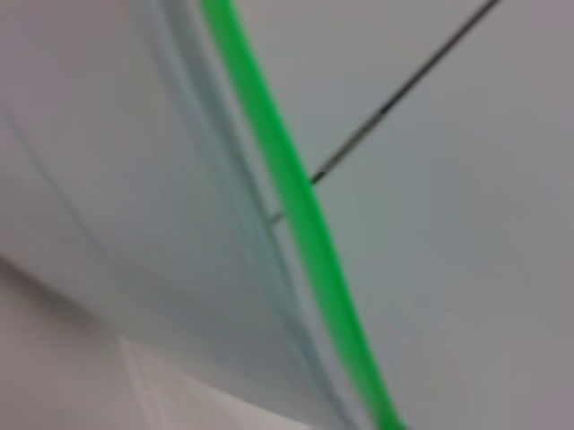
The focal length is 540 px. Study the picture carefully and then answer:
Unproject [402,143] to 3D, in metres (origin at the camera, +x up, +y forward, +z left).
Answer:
(0.039, 0.295, -0.059)

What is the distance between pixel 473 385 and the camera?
0.34 metres

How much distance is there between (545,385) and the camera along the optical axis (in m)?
0.34

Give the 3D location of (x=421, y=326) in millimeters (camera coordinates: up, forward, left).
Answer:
(-67, 332, -78)

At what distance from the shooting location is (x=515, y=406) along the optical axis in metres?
0.35

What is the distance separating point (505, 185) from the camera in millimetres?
300

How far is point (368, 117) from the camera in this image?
0.29 metres

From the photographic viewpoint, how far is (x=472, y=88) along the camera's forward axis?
284 mm

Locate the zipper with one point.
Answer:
(296,198)

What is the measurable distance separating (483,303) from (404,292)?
4.7 centimetres

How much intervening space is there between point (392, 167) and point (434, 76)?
0.169 feet

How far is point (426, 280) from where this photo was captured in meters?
0.32

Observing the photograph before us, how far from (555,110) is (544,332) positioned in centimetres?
13.3

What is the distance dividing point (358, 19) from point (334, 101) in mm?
42

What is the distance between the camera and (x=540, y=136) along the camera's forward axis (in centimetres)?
29.1
